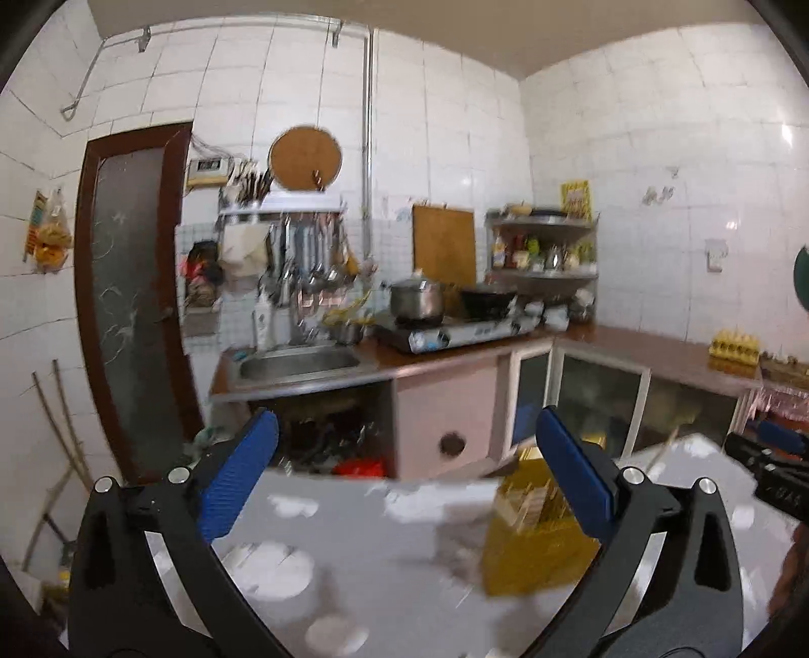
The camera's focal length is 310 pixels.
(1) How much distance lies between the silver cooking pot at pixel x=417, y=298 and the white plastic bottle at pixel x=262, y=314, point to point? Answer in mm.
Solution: 675
